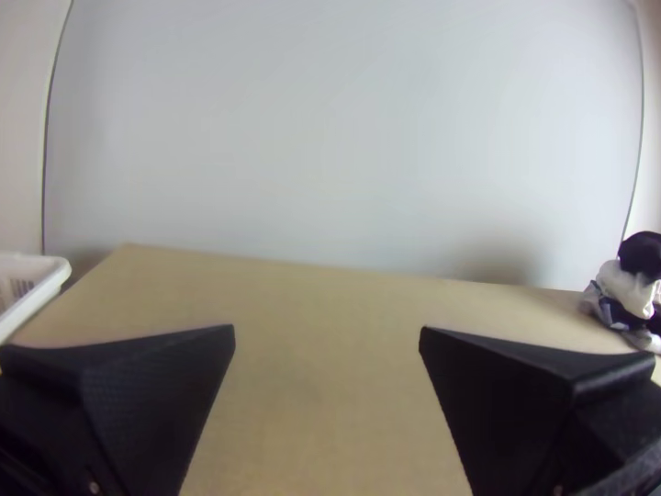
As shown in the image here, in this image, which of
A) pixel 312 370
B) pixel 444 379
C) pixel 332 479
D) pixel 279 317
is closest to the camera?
pixel 444 379

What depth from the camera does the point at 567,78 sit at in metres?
0.618

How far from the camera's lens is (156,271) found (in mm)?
442

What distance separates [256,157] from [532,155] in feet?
2.233

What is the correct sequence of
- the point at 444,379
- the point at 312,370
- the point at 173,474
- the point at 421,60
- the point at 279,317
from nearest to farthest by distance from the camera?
the point at 173,474, the point at 444,379, the point at 312,370, the point at 279,317, the point at 421,60

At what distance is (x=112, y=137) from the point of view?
0.540 meters

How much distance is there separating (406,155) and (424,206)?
0.402ft

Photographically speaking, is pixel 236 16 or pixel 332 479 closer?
pixel 332 479

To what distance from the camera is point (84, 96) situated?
494 mm

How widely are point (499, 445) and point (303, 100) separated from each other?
2.073 ft

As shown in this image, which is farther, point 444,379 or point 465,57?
point 465,57

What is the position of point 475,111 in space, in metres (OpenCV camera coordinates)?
(0.334, -0.315, 0.629)

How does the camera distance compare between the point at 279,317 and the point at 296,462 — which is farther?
the point at 279,317

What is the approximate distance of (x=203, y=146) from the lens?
583 millimetres

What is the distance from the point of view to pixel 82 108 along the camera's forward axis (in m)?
0.502

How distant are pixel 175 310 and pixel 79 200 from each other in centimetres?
48.9

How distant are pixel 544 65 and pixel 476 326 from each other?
0.725 meters

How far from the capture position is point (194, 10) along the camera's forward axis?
0.478 metres

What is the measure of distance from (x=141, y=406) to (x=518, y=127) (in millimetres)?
857

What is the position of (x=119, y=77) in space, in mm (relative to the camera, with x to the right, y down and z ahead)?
(-452, -371, 499)

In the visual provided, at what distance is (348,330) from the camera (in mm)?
388

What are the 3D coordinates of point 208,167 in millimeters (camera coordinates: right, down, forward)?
(-247, -164, 598)

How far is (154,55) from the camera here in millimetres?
499
